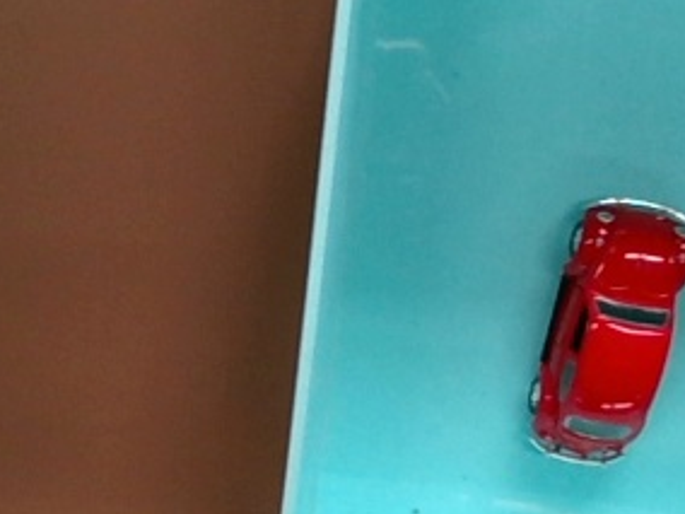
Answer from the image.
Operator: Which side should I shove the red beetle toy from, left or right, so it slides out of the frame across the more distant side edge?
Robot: right
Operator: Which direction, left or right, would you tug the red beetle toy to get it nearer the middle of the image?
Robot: left
